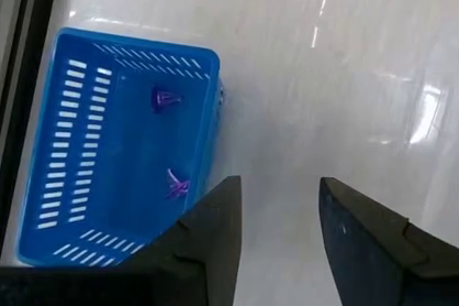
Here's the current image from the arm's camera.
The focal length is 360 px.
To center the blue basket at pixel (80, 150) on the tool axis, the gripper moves 132 millimetres to the left and 46 millimetres down.
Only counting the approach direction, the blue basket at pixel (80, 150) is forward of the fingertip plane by 139 millimetres.
